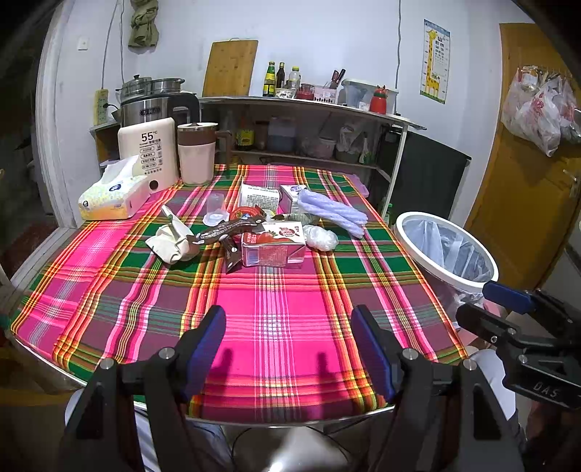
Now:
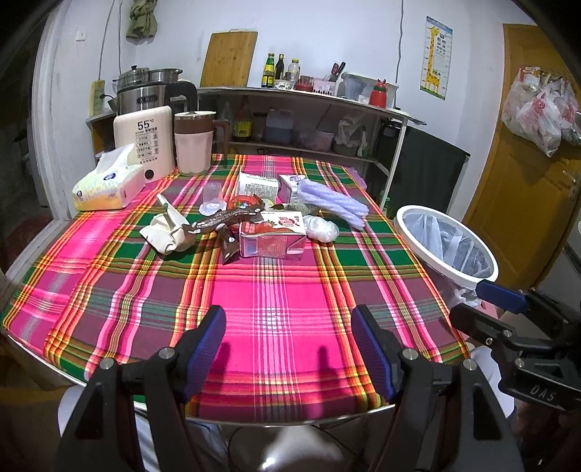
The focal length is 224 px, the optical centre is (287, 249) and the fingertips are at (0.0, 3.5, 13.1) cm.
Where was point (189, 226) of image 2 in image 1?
[193, 236]
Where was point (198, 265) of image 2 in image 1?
[202, 274]
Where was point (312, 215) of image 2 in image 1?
[312, 224]
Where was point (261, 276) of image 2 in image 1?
[262, 285]
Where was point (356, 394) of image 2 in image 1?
[353, 396]
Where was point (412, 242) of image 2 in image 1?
[411, 248]
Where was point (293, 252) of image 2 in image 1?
[294, 261]
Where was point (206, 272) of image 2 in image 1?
[209, 281]
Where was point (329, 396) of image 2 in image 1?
[328, 398]
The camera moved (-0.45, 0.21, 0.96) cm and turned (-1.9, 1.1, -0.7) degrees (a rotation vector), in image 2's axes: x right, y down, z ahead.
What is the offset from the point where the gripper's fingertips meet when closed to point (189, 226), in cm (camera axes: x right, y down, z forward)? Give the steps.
In image 1: (193, 236)
Lens distortion: small
With the camera's turn undone = (193, 236) rotated by (1.9, -1.1, 0.7) degrees = (188, 227)
Disparity in x = 188 − 189 = -1 px, too small to triangulate
Depth ≈ 22.7 cm
Right of the camera ≈ -10.7 cm
Down from the camera ≈ -2.6 cm
From the fingertips = (right, down, depth) − fingertips = (-10.7, -2.6, 22.7) − (0.0, 3.5, 13.1) = (-10.7, -6.1, 9.6) cm
Would the fingertips close on that exact spot? no
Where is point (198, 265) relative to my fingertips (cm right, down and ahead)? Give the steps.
In image 1: (202, 274)
Lens distortion: small
With the camera's turn undone = (202, 274) rotated by (1.9, -1.1, 0.7) degrees = (197, 266)
Disparity in x = 197 − 198 = -1 px, too small to triangulate
Depth ≈ 23.0 cm
Right of the camera ≈ -9.7 cm
Down from the camera ≈ 1.7 cm
From the fingertips = (right, down, depth) − fingertips = (-9.7, 1.7, 23.0) − (0.0, 3.5, 13.1) = (-9.7, -1.8, 9.9) cm
Would the fingertips close on that exact spot? no
